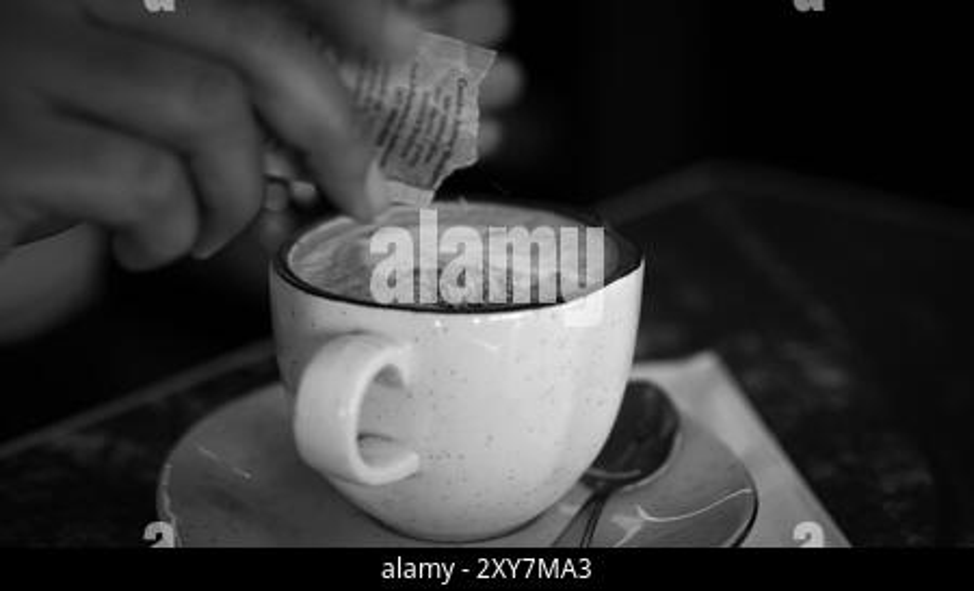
Question: Along the viewing direction, how far away is the white ceramic cup?
Answer: Around 0.369 metres

Question: How far off is the spot at (79, 503) from whoever took this picture?
Answer: Around 0.424 metres

Question: Need depth of the metal spoon from the camera.
Answer: Around 0.423 metres

Question: What's the as-the-crow-flies distance from the saucer at (306, 511) to the torn sugar packet at (414, 115)?
Answer: Around 0.106 metres

Question: Roughly how far is the white ceramic cup at (453, 397) from the spot at (31, 505) in the actual scene?
Answer: Around 0.130 metres

Question: Which one is deeper in the image, the spot at (31, 505) or the spot at (243, 68)?
Answer: The spot at (31, 505)

